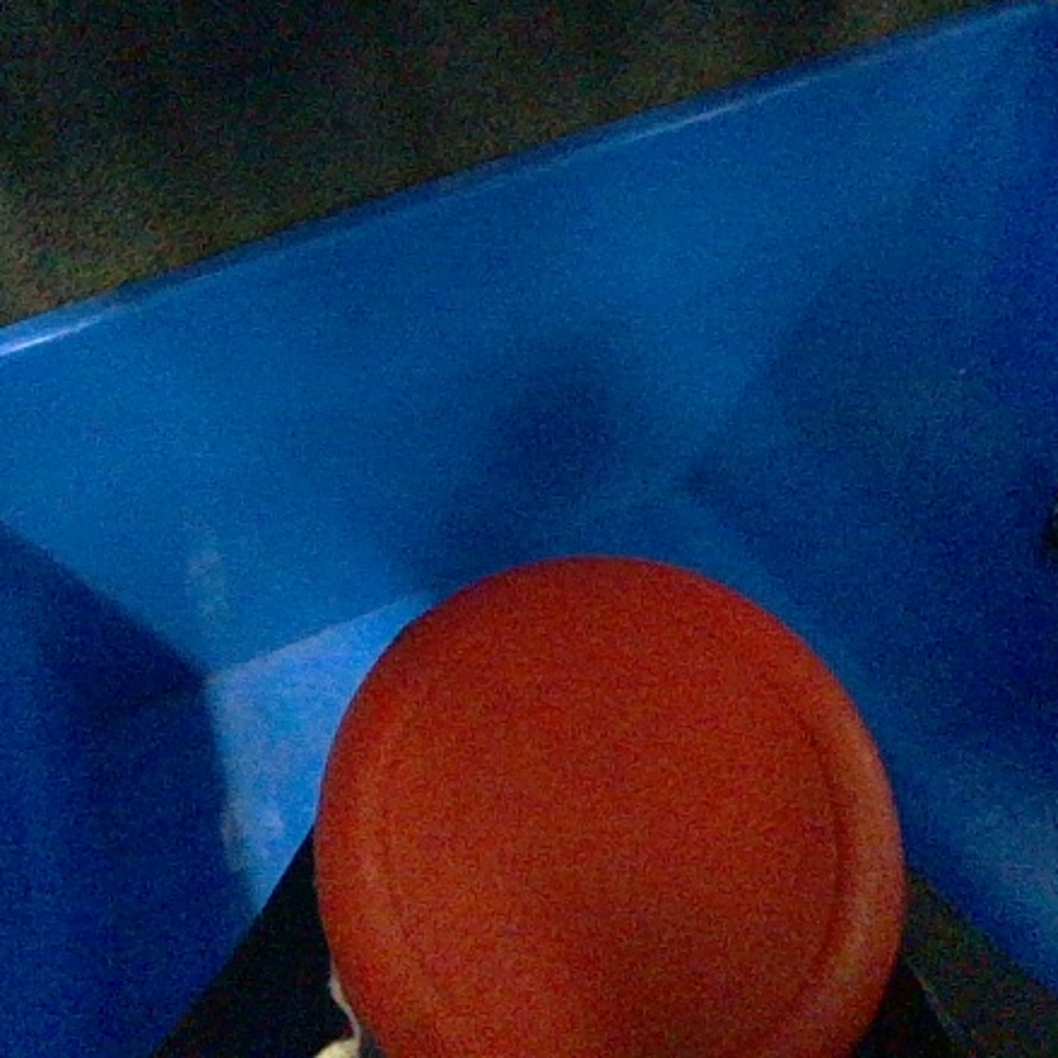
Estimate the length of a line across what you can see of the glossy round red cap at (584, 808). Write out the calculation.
Real size ~ 3.9 cm
Endpoints: (321, 808), (892, 808)
Apparent size = 892 - 321 = 571 px
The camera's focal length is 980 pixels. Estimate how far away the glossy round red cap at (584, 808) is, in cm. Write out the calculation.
Depth = focal length * real size / apparent size = 980 * 3.9 / 571 = 6.7 cm
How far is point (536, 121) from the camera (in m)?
0.323
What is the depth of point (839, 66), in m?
0.337
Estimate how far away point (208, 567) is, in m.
0.353
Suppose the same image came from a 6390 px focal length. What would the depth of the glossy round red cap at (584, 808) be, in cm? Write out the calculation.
Depth = focal length * real size / apparent size = 6390 * 3.9 / 571 = 43.6 cm
